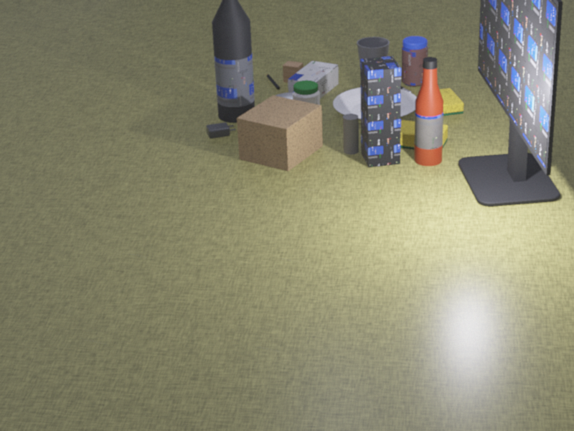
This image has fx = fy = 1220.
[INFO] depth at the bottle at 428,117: 2.6 m.
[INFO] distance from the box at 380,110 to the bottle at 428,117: 0.1 m.
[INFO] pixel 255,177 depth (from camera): 2.6 m.
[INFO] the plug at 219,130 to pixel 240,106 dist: 0.1 m.
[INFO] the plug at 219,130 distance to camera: 2.8 m.
